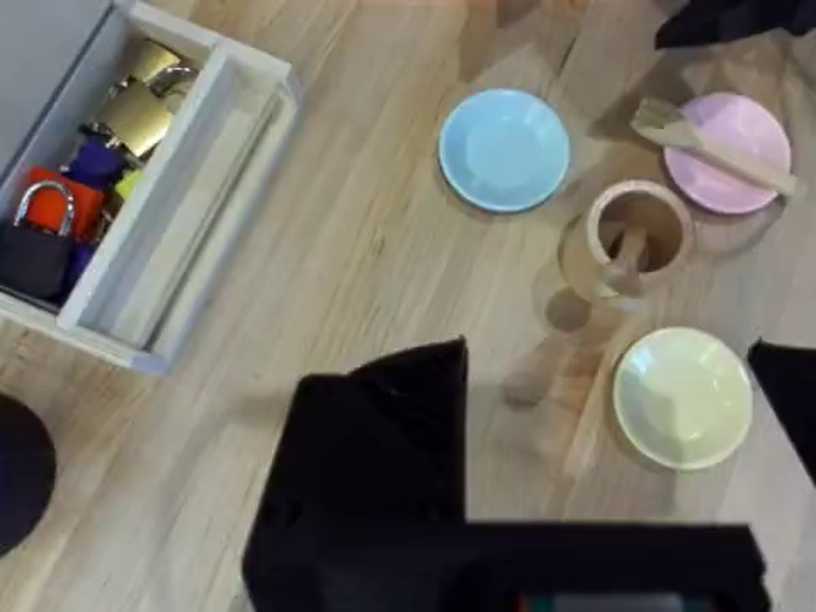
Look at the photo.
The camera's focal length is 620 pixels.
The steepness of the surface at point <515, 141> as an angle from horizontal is 3°.
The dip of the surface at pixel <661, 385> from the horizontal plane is 2°.
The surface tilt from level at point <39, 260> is 8°.
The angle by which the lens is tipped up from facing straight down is 12°.
